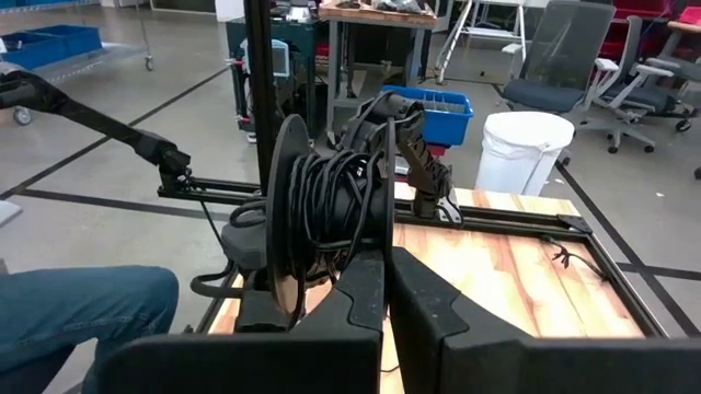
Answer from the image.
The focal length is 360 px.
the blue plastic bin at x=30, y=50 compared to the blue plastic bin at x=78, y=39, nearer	blue plastic bin at x=30, y=50
